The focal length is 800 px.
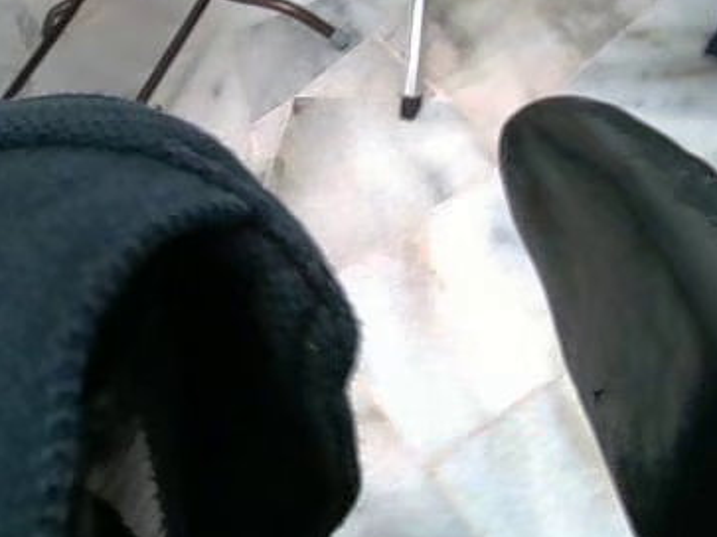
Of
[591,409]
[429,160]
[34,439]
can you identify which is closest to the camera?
[34,439]

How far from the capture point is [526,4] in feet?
3.79

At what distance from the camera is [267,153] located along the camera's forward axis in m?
1.13

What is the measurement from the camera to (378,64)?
1163 mm

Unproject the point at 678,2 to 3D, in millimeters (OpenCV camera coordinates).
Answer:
(434, -362, 1089)

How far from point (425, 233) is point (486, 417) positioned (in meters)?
0.24

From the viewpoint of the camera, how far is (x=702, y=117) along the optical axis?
986mm

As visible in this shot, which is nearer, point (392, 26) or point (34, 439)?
point (34, 439)

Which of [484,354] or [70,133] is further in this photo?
[484,354]

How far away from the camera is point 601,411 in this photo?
0.09 m

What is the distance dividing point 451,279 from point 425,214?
0.327 feet

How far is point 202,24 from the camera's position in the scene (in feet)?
4.31

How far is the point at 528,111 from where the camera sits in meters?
0.10

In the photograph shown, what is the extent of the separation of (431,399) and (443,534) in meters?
0.14

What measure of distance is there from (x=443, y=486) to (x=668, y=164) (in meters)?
0.80

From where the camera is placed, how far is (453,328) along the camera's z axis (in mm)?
926

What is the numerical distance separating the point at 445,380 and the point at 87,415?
836 millimetres

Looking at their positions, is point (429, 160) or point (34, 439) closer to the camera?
point (34, 439)

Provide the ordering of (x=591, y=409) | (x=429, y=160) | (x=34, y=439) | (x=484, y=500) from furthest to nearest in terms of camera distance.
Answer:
1. (x=429, y=160)
2. (x=484, y=500)
3. (x=591, y=409)
4. (x=34, y=439)

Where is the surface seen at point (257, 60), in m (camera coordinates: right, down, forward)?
(-0.158, -0.330, 1.234)

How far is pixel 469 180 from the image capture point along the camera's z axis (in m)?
1.02

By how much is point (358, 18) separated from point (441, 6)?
0.425 feet

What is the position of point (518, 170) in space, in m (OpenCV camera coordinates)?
(0.019, -0.012, 0.097)
